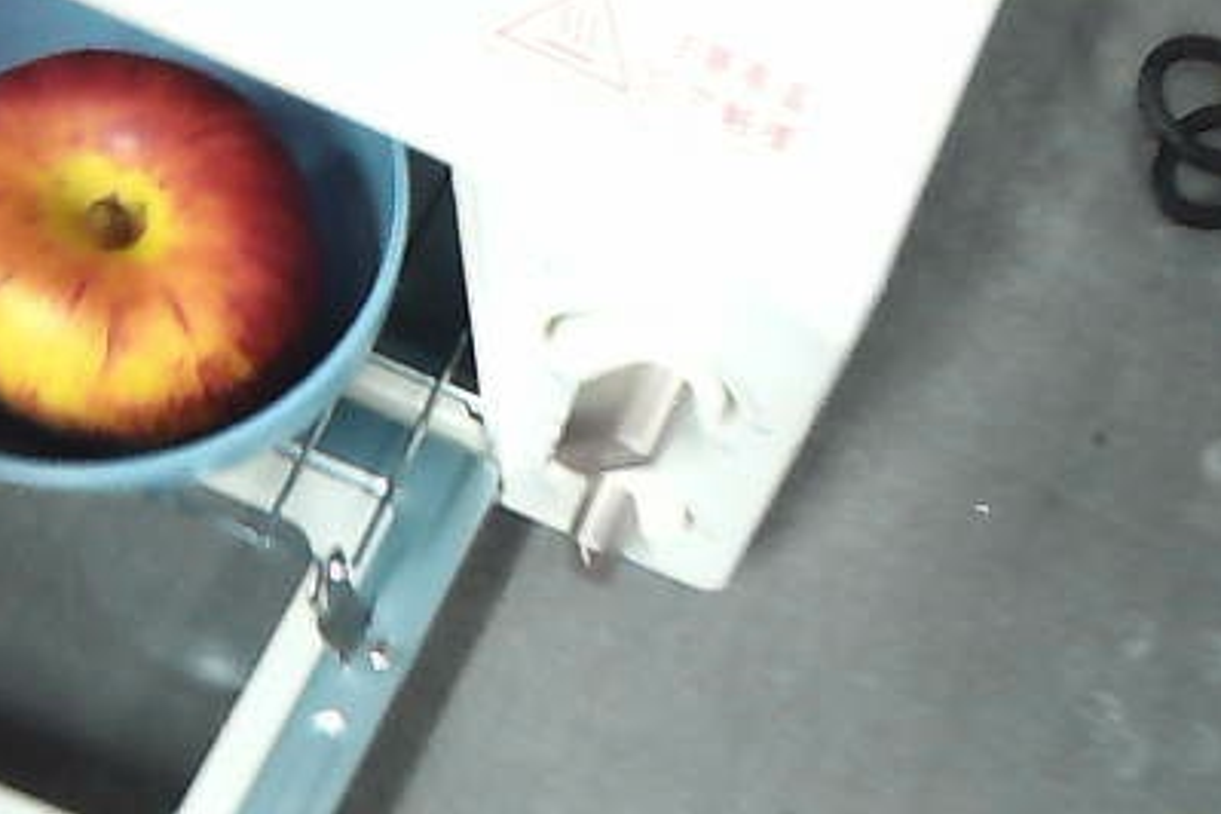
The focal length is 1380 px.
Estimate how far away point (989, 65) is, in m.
0.46
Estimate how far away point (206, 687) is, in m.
0.38
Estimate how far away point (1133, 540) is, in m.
0.43
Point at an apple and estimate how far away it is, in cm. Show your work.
Pixel: (114, 270)
Endpoints: (85, 437), (140, 55)
Span in pixels = √((140 − 85)² + (437 − 55)²) = 386 px
True span ≈ 7.4 cm
Distance = focal length × true span ÷ span in pixels = 1380 × 7.4 ÷ 386 = 26.5 cm
